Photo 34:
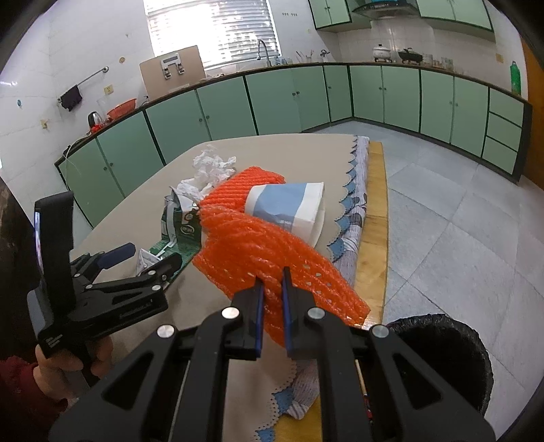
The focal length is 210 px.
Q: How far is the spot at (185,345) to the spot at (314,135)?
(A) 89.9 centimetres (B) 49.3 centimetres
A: (B) 49.3 centimetres
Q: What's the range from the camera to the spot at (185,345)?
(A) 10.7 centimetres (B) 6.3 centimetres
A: (B) 6.3 centimetres
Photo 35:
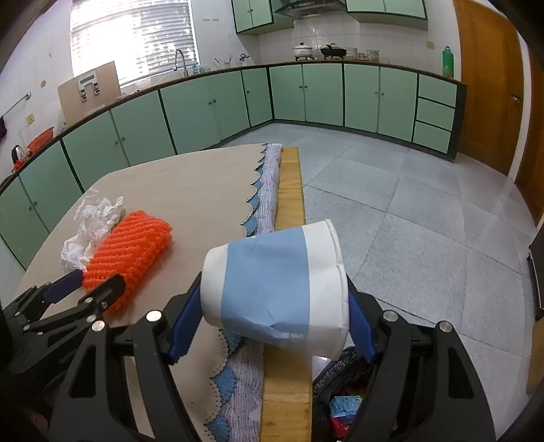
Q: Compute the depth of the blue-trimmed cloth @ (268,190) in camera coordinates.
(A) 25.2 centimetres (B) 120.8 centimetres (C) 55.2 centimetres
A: (A) 25.2 centimetres
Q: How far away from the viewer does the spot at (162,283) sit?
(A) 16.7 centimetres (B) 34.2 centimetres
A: (A) 16.7 centimetres
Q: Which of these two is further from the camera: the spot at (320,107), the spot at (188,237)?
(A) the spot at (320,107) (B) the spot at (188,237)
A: (A) the spot at (320,107)
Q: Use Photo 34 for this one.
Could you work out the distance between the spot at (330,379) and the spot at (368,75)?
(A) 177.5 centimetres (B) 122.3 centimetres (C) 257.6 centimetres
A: (C) 257.6 centimetres
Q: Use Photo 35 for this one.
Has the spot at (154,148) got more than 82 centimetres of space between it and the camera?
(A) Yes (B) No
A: (A) Yes
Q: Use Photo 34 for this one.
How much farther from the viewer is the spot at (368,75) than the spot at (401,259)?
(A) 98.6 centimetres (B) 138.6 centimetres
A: (A) 98.6 centimetres
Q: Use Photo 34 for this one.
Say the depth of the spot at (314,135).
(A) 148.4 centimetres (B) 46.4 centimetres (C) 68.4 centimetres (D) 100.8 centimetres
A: (B) 46.4 centimetres
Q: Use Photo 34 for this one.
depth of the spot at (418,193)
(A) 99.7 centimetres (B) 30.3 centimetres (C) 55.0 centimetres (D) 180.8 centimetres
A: (A) 99.7 centimetres
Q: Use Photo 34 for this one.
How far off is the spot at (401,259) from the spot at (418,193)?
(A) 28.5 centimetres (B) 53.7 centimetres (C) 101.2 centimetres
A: (B) 53.7 centimetres
